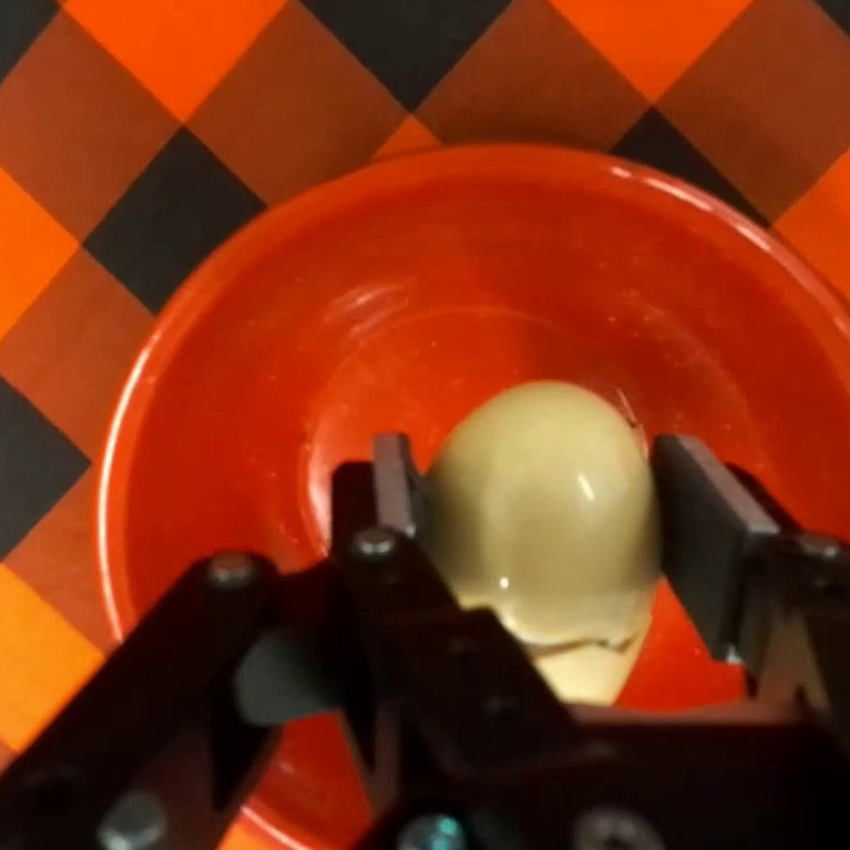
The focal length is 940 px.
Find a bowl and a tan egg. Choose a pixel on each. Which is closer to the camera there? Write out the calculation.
Bowl: at (229, 364), depth ≈ 21.2 cm
Tan egg: at (542, 506), depth ≈ 15.1 cm
Compare the depths: 15.1 < 21.2
Closer: tan egg
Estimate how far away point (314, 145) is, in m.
0.230
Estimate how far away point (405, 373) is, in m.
0.236
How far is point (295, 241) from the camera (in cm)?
18.9
